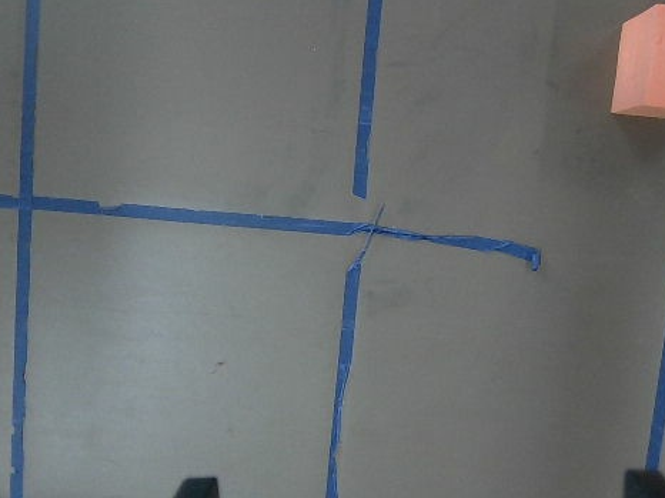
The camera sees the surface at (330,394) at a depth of 0.50 m.
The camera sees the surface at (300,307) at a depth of 0.49 m.
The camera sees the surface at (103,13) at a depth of 0.48 m.
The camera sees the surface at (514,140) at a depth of 0.47 m.
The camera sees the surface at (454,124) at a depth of 0.47 m.
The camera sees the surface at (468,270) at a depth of 0.48 m.
